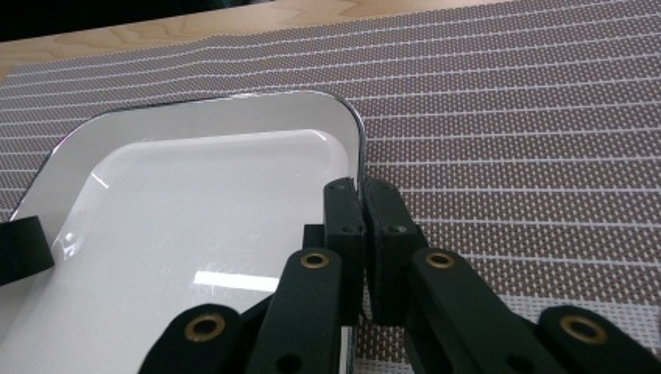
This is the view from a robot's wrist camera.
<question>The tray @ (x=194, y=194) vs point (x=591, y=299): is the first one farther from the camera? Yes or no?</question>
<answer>yes</answer>
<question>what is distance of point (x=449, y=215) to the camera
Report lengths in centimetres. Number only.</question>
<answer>12.3</answer>
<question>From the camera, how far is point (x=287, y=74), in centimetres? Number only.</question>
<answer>18.6</answer>
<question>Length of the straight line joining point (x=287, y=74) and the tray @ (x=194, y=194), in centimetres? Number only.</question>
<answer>8.4</answer>
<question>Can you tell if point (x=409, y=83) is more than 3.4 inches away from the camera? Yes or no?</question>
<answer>yes</answer>
